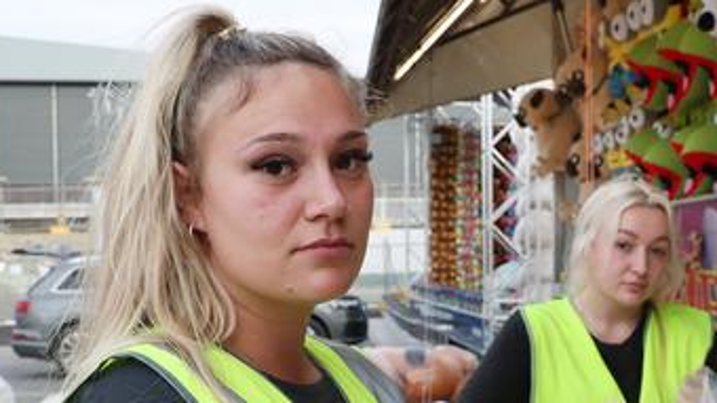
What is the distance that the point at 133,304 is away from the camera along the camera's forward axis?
3.26 ft

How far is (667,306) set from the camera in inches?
94.4

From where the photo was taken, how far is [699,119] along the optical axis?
612 cm

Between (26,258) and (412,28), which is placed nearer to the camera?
(412,28)

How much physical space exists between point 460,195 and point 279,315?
11.5m

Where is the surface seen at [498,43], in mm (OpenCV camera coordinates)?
(1448, -1627, 10038)

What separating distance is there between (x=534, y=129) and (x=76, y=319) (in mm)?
8536

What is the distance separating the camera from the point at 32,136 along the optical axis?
19.9 m

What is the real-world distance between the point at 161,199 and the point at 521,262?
9.71 metres

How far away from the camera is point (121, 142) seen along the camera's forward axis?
1.05 m

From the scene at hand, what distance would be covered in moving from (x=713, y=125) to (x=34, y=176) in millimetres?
17307

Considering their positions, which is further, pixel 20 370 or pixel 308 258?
pixel 20 370

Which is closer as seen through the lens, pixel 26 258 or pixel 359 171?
pixel 359 171

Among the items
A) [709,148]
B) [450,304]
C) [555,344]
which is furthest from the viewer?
[450,304]

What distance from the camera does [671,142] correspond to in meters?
6.39

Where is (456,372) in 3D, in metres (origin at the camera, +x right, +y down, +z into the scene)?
(0.55, 0.96, 5.38)

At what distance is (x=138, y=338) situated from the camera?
0.94m

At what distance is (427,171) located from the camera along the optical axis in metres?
11.8

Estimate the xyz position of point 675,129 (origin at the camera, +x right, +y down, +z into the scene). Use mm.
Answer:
(2180, -495, 6588)

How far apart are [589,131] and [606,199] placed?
3.98 meters

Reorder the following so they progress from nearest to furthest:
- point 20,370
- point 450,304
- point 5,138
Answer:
point 450,304
point 20,370
point 5,138

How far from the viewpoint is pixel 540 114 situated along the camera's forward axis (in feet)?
29.9

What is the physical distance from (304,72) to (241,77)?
64 millimetres
